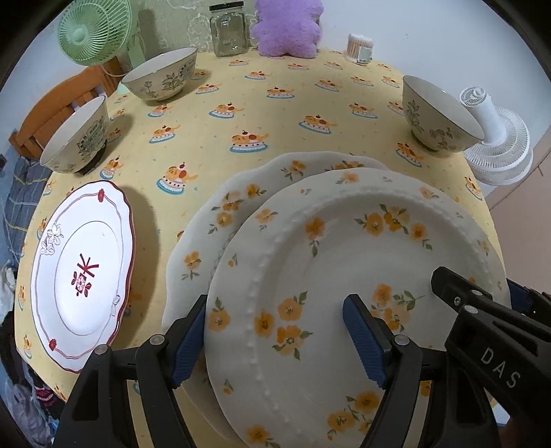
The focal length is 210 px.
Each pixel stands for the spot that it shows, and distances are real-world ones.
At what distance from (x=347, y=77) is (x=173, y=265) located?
15.31 inches

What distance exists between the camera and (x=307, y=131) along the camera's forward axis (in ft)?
0.676

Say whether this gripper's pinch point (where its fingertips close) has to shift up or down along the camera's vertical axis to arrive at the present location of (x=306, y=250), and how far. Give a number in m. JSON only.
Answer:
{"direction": "up", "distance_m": 0.029}

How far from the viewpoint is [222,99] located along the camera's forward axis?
0.771 feet

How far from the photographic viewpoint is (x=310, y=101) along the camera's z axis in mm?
232

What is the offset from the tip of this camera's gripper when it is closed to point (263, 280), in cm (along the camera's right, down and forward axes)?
(-0.7, -1.5, -2.4)

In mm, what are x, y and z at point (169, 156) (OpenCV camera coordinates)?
(-117, -91, 193)

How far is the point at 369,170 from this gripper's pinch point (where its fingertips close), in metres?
0.107

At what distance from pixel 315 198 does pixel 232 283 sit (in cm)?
7.0

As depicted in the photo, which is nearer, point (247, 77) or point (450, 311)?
point (450, 311)

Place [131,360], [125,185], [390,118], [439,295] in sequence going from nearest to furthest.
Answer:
[131,360]
[439,295]
[125,185]
[390,118]

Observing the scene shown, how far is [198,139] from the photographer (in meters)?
0.202

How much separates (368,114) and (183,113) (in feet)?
0.813

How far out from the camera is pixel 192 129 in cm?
21.0

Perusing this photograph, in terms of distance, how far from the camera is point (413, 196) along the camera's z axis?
124 millimetres

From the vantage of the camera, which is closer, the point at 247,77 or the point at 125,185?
the point at 125,185

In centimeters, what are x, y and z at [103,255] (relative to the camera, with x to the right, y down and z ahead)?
(-15.8, 1.3, 14.4)

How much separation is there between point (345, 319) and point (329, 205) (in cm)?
6.8

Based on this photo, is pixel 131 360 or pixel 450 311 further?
pixel 450 311

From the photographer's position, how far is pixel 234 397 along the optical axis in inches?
2.98

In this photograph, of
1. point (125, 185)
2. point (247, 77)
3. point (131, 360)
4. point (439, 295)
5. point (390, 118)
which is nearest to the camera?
point (131, 360)

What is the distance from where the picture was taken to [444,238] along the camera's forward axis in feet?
0.385

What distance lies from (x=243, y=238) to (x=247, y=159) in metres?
0.106

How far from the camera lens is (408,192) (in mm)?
125

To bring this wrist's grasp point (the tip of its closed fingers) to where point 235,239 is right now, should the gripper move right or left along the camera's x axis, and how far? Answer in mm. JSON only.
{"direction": "left", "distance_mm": 23}

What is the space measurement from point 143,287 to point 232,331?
3.87 inches

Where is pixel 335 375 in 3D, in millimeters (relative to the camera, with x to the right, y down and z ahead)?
(33, 77, 100)
